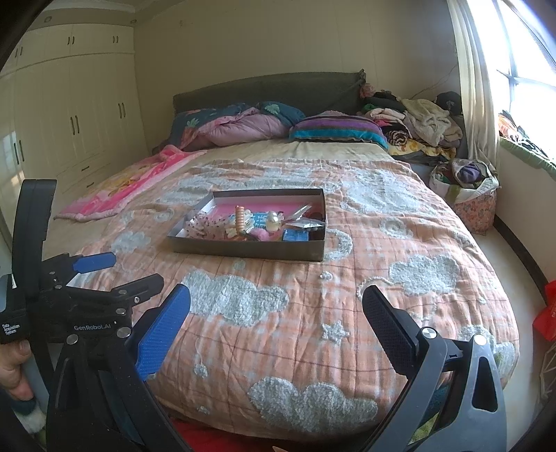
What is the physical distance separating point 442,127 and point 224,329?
1896 millimetres

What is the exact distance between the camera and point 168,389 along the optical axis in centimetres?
20.7

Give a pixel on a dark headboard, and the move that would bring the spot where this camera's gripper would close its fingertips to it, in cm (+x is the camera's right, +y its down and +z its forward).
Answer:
(268, 90), offset (-8.6, -144.9, 174.5)

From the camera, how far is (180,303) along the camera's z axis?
0.332 feet

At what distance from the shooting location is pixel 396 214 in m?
0.44

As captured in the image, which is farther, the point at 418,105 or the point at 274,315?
the point at 418,105

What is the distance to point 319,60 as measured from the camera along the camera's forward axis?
5.685 ft

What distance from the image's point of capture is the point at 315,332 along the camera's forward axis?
241mm

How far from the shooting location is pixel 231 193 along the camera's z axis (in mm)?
560

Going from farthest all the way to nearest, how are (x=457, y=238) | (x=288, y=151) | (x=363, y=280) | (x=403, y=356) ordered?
(x=288, y=151) → (x=457, y=238) → (x=363, y=280) → (x=403, y=356)

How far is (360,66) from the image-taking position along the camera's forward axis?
165.0cm

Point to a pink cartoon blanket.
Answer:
[128,184]

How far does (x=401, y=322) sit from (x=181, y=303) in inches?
4.30

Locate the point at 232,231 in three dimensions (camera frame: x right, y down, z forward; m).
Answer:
(-0.085, 0.007, 0.413)

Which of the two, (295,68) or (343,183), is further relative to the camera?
(295,68)

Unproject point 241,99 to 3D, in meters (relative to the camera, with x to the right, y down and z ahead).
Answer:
(-0.366, -1.355, 1.948)

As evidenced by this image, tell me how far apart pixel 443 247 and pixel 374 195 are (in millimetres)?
262

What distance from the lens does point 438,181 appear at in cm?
115.6

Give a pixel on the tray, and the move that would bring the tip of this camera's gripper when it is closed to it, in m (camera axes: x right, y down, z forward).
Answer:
(250, 249), offset (-0.044, -0.001, 0.225)

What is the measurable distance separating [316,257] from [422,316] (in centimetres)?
19.6
